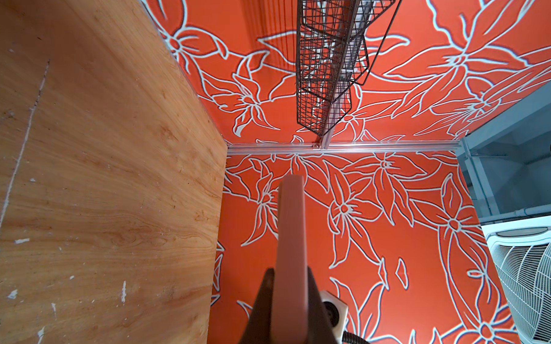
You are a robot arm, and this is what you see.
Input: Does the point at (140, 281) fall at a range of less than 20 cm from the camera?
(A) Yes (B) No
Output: B
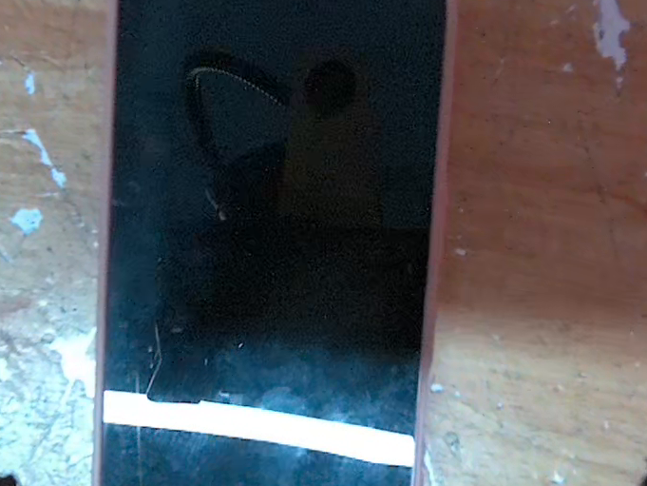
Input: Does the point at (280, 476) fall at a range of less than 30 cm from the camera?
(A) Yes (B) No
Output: A
